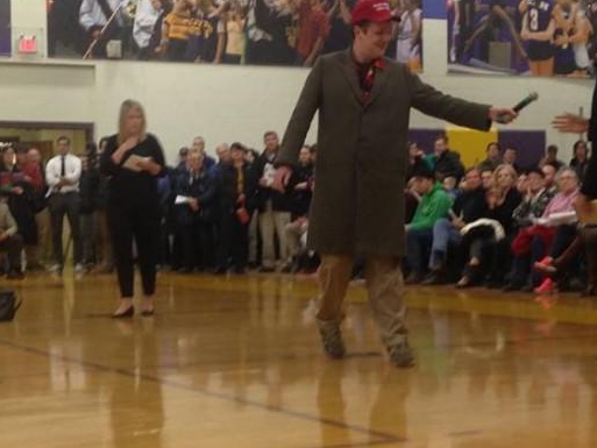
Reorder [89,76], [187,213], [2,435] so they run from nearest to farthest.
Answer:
1. [2,435]
2. [187,213]
3. [89,76]

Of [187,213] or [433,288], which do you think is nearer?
[433,288]

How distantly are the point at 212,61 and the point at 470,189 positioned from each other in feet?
27.5

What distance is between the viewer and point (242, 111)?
21149mm

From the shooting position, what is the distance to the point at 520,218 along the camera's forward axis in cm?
1270

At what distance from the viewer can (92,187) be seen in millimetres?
17030

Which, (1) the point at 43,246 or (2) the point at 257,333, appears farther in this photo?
(1) the point at 43,246

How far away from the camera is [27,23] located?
19.4 m

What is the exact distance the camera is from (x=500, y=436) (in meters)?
4.73

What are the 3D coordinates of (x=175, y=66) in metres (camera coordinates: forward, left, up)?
(20.58, 1.82, 2.32)

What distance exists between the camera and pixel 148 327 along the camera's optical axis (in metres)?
8.88

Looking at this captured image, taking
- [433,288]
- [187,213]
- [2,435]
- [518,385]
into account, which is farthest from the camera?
[187,213]

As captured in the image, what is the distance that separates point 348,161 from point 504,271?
21.5ft

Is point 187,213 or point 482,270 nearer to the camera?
point 482,270

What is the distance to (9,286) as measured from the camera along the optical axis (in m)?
13.5

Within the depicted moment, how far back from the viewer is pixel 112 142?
9.59 m

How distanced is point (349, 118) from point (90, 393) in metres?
1.87

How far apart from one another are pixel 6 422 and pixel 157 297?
258 inches

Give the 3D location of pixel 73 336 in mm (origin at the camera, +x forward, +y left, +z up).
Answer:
(8314, 1347, -677)

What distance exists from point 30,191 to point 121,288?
765cm

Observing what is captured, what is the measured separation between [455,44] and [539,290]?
11515mm

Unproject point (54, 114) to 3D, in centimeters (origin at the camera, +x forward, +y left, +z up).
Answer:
(1983, 348, 156)

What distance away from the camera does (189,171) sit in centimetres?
1651
